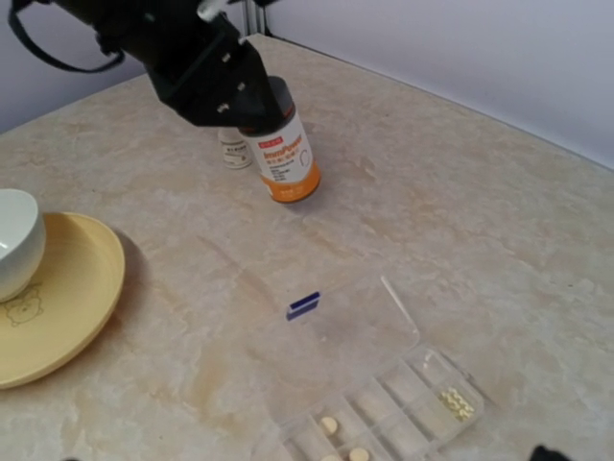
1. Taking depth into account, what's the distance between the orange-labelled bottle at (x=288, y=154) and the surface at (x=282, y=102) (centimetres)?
Approx. 4.7 centimeters.
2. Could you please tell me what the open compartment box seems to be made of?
Clear plastic
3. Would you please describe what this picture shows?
A black gripper is at a bottle with an orange and white label on a beige marbled tabletop, with a smaller bottle behind it, a white bowl on a yellow plate to the left, and an open pill organiser holding some tablets in front.
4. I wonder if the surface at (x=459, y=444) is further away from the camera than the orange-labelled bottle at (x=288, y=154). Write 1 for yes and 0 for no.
0
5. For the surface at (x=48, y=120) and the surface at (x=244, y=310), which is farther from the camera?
The surface at (x=48, y=120).
